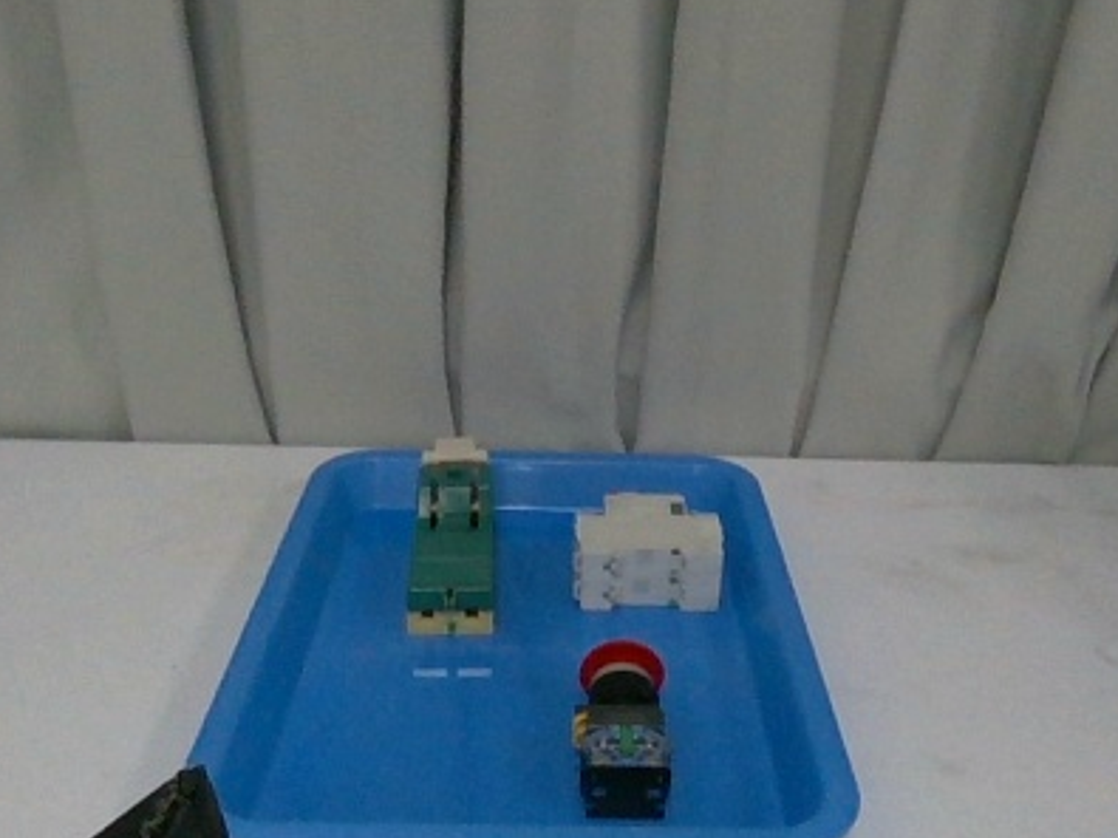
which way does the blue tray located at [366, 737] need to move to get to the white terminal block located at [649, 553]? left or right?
right
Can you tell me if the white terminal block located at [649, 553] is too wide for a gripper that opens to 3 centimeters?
yes
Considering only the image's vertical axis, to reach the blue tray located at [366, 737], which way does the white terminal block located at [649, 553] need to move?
down
